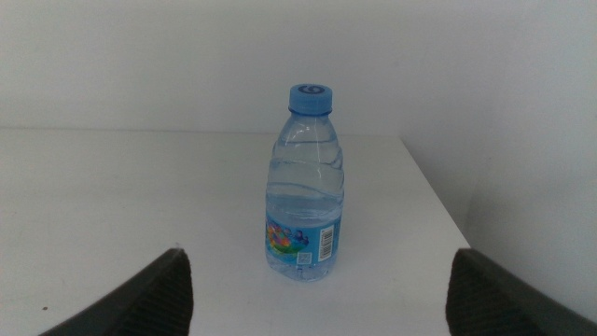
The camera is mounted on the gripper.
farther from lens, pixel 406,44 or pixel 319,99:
Pixel 406,44
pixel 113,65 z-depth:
58 centimetres
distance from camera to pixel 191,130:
63 centimetres
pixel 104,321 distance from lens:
8 centimetres
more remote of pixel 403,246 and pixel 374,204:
Pixel 374,204
